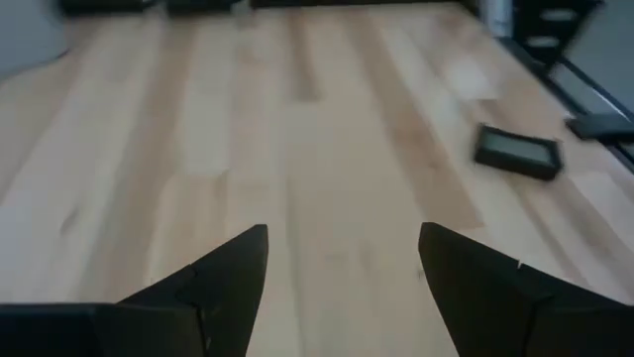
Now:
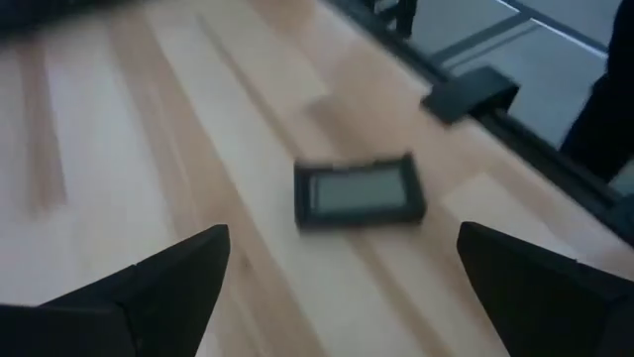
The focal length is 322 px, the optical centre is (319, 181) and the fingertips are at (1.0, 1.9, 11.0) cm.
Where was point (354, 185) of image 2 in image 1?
[516, 144]
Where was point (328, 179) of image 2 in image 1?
[499, 136]
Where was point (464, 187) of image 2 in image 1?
[587, 177]
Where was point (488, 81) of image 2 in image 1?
[621, 124]
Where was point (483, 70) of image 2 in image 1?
[618, 117]
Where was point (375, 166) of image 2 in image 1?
[531, 140]
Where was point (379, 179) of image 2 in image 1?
[532, 147]
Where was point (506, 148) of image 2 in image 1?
[626, 166]
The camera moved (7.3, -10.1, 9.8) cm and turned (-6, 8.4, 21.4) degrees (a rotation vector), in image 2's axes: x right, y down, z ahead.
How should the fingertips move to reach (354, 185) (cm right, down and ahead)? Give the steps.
Same point in image 1: (516, 144)
Lens distortion: small
Without the rotation = (516, 144) rotated by (6, -8.4, -21.4) degrees = (430, 55)
Parallax in y = 55 - 185 = -130 px
Pixels from centre = 55 - 181 = -126 px
Depth = (focal length * move down - pixels from centre * move ahead) / parallax = (322 * (-10.1) - (-126) * 9.8) / (-130) = (-3252.2 - (-1234.8)) / (-130) = -2017.4 / (-130) = 15.5 cm
Right of the camera = (x - centre x) * depth / focal length = (354 - 319) * 15.5 / 322 = 1.7 cm
Down from the camera = (y - centre y) * depth / focal length = (185 - 181) * 15.5 / 322 = 0.2 cm
Offset = (right, down, depth) - fingertips = (1.7, 0.2, 15.5) - (1.0, 1.9, 11.0) = (0.7, -1.7, 4.5) cm
Between the fingers? no
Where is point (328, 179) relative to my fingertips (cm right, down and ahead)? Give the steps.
Same point in image 1: (499, 136)
Lens distortion: small
Without the rotation = (499, 136) rotated by (6, -8.4, -21.4) degrees = (413, 53)
Parallax in y = 53 - 179 = -126 px
Pixels from centre = 53 - 181 = -128 px
Depth = (focal length * move down - pixels from centre * move ahead) / parallax = (322 * (-10.1) - (-128) * 9.8) / (-126) = (-3252.2 - (-1254.4)) / (-126) = -1997.8 / (-126) = 15.9 cm
Right of the camera = (x - centre x) * depth / focal length = (328 - 319) * 15.9 / 322 = 0.4 cm
Down from the camera = (y - centre y) * depth / focal length = (179 - 181) * 15.9 / 322 = -0.1 cm
Offset = (right, down, depth) - fingertips = (0.4, -0.1, 15.9) - (1.0, 1.9, 11.0) = (-0.6, -2.0, 4.9) cm
Between the fingers? no
